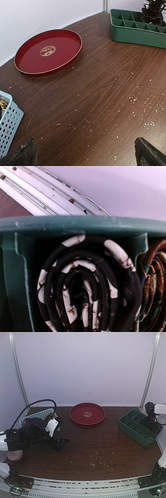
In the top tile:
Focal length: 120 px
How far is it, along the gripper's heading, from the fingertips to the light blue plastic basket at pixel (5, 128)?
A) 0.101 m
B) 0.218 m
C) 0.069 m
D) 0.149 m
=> A
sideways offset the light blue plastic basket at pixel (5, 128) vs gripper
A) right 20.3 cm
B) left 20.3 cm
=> B
